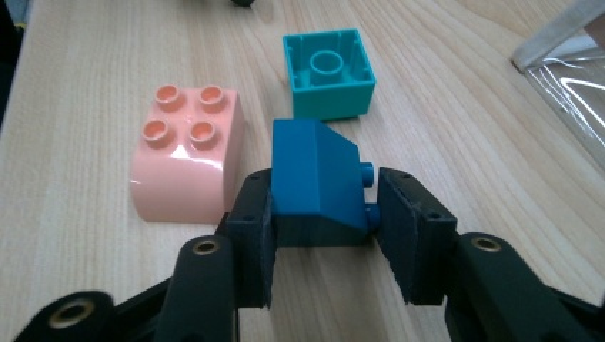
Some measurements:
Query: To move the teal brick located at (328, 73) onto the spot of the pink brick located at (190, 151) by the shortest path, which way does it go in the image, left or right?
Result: left
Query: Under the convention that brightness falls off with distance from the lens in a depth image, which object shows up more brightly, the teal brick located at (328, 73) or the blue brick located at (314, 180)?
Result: the blue brick
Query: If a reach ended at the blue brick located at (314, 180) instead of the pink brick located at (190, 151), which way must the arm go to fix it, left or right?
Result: left
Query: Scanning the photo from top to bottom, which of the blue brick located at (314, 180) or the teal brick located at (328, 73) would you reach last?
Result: the blue brick
